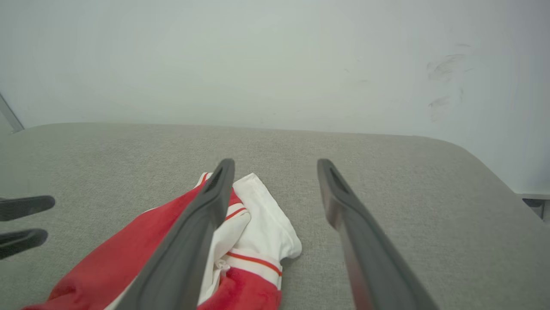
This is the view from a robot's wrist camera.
Does this frame include the garment? True or false?
=> True.
